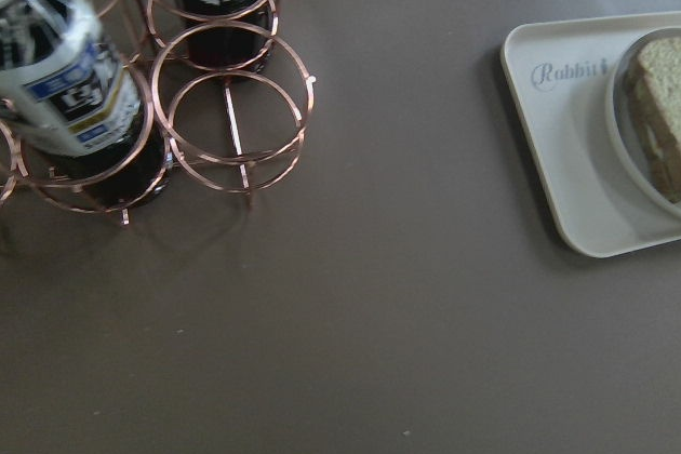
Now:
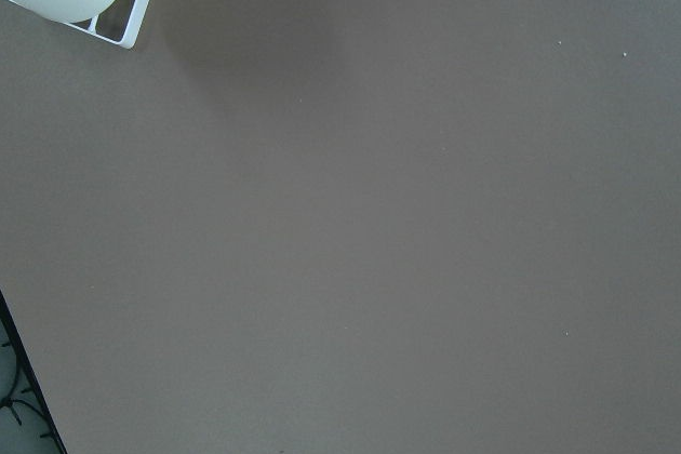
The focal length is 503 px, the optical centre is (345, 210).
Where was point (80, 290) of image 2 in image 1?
out of view
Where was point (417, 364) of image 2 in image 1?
out of view
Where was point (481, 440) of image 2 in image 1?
out of view
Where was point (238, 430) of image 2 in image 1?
out of view
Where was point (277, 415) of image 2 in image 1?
out of view
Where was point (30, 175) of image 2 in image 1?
out of view
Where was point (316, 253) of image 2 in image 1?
out of view
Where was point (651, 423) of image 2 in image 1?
out of view
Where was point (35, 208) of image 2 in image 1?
out of view
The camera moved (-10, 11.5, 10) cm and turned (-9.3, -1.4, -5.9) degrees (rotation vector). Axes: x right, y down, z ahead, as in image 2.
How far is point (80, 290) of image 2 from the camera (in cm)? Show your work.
In image 1: out of view, so can't triangulate
Depth by eye ≈ 37.3 cm
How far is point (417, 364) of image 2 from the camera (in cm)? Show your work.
In image 1: out of view, so can't triangulate
Depth by eye ≈ 35.5 cm
